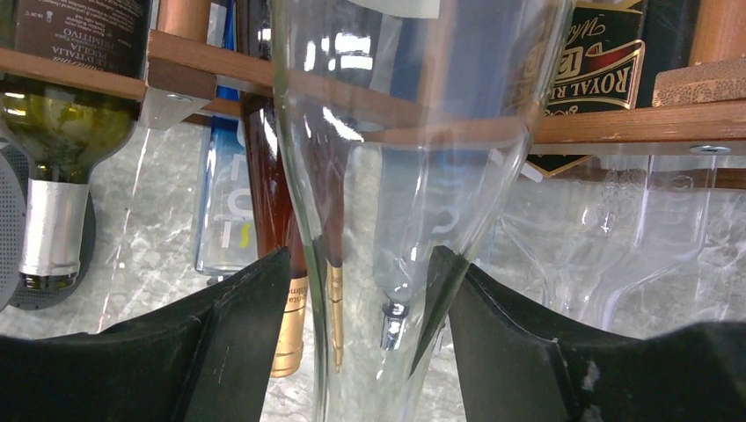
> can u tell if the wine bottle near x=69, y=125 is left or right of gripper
left
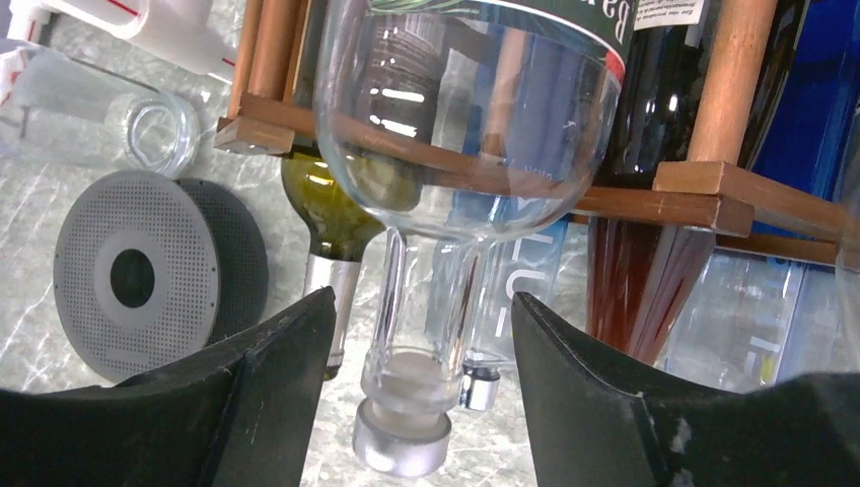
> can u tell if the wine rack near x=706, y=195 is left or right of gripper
right
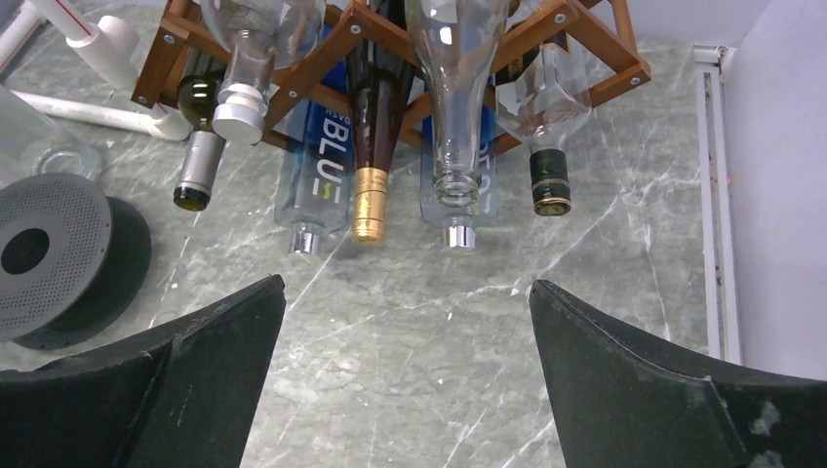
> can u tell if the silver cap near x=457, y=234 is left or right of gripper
right
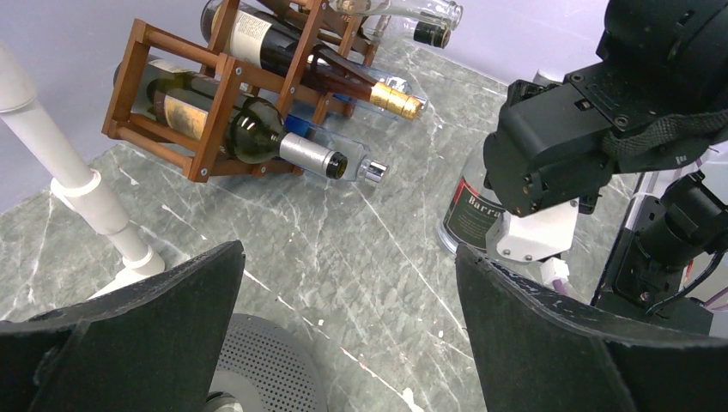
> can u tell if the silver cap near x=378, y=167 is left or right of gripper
right
